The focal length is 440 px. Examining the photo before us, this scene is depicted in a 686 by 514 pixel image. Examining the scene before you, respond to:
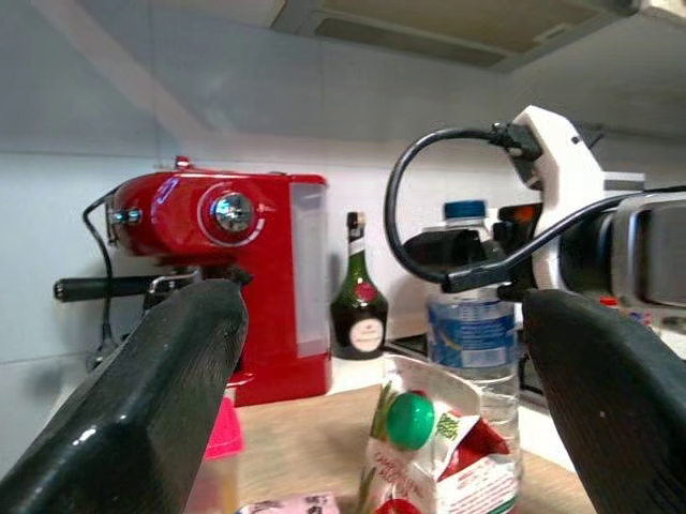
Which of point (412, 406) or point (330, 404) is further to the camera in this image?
point (330, 404)

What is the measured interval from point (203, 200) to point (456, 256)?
31.3 centimetres

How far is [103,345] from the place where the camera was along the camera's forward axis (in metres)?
0.495

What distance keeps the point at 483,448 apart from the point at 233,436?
0.153 m

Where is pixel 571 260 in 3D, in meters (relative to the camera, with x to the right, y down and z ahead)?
(0.119, 0.002, 0.227)

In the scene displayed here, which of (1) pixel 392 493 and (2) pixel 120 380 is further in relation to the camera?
(1) pixel 392 493

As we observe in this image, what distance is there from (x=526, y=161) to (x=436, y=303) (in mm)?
114

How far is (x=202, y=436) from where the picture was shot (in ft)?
0.245

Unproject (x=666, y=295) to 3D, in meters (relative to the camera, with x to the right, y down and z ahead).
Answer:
(0.139, 0.017, 0.187)

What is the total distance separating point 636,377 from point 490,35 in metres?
0.882

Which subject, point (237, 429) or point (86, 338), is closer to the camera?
point (237, 429)

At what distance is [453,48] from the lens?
0.848 meters

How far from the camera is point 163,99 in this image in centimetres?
65.6

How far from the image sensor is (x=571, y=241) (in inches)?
8.92

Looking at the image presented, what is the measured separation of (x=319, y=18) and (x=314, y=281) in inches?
17.57

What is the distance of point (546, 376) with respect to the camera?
0.089 m

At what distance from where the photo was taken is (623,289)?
0.669ft

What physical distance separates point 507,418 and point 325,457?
0.160 m

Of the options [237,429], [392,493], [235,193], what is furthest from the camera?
[235,193]

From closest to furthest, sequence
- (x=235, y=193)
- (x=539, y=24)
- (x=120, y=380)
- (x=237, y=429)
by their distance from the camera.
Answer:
(x=120, y=380)
(x=237, y=429)
(x=235, y=193)
(x=539, y=24)

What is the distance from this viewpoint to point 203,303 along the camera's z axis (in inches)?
3.09

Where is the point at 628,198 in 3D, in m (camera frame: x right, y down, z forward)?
(0.141, -0.029, 0.216)

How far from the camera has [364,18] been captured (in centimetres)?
71.6
